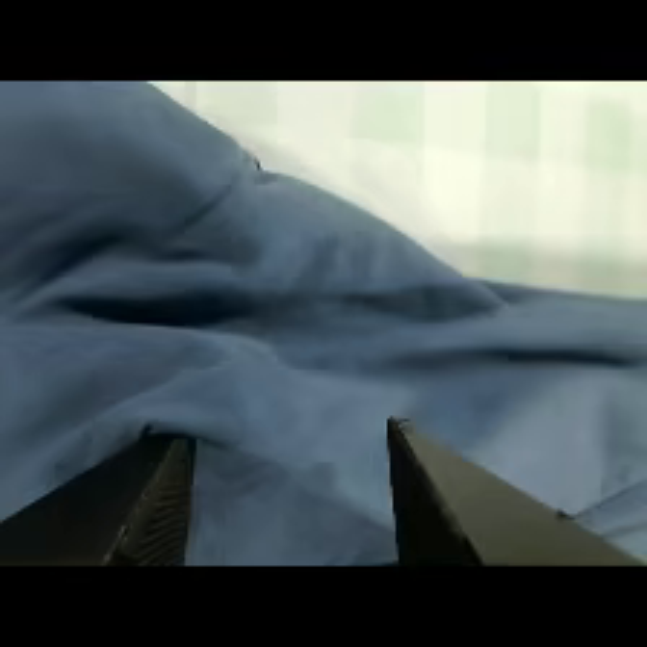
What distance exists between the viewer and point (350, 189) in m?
0.310

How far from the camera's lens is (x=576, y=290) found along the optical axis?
397 mm

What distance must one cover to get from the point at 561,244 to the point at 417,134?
0.386ft

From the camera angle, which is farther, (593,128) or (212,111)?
(593,128)

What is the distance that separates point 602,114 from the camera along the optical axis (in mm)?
398

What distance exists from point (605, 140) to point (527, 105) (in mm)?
67

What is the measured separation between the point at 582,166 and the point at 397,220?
13.8 cm

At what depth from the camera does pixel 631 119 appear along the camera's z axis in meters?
0.412

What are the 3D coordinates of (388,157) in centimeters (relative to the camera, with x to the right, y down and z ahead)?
(4.0, -8.2, 32.0)

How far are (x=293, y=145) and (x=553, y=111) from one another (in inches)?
6.61

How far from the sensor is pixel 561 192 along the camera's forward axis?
385 mm

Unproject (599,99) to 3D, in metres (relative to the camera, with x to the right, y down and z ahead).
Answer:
(0.170, -0.134, 0.396)

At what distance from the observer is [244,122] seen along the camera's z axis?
280mm

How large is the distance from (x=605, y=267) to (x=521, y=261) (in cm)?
7.2

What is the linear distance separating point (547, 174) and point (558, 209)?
0.068 feet

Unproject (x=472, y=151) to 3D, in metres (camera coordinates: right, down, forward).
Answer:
(0.086, -0.092, 0.348)

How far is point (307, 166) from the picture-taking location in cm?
29.8

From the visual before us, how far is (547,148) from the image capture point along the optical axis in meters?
0.376

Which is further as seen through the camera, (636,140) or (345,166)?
(636,140)

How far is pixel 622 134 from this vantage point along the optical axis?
0.409 m

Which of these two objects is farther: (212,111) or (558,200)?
(558,200)
